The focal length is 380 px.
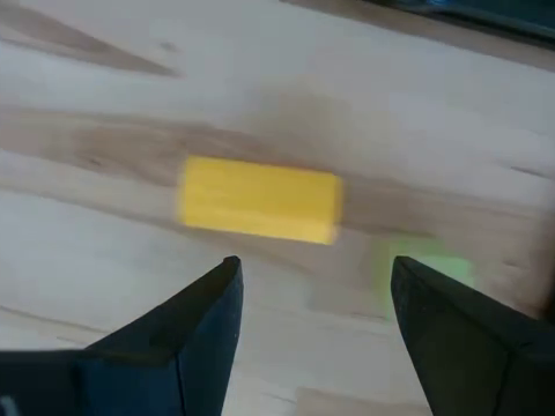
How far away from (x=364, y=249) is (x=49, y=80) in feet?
0.512

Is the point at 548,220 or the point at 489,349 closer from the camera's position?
the point at 489,349

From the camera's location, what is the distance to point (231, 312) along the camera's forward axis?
9.0cm

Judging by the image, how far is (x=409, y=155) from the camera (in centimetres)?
16.3

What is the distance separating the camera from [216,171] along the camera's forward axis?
0.145m

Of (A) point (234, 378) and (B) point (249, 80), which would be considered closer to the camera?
(B) point (249, 80)

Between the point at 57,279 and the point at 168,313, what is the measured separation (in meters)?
0.139

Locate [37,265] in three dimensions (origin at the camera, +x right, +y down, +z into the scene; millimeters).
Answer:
(-114, 27, 178)

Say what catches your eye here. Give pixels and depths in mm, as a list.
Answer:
- yellow block (260, 199): 143 mm

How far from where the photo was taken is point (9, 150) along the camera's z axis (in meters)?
0.166

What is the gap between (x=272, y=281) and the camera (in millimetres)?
177

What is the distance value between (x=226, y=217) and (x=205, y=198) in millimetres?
11

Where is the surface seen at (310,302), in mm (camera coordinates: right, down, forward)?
(16, 45, 179)

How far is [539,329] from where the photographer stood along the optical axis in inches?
2.48

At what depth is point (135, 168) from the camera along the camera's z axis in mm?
167

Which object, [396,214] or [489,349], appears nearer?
[489,349]

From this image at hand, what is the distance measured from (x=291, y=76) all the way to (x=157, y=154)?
6.7 centimetres

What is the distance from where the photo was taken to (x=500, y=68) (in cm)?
15.4
